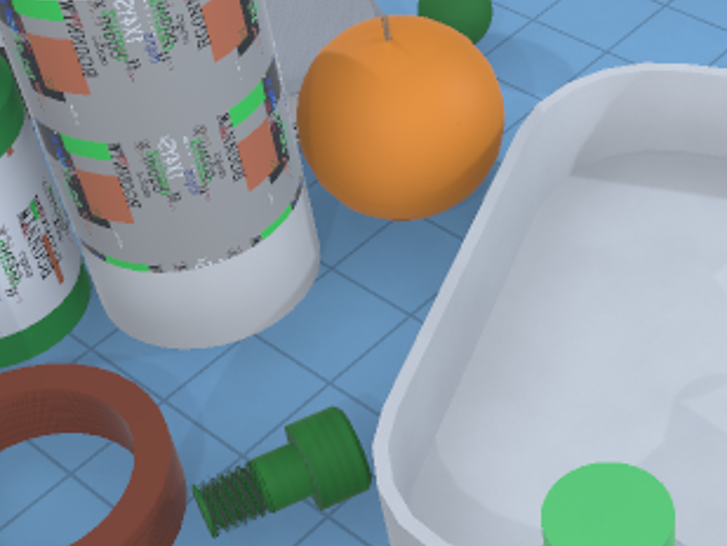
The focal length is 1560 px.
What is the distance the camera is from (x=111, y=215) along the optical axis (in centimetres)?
55.1

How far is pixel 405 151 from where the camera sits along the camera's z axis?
0.578 metres

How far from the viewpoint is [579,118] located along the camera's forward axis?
2.017 ft

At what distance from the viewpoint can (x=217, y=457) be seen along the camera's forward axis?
55.1cm

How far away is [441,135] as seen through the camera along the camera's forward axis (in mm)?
578
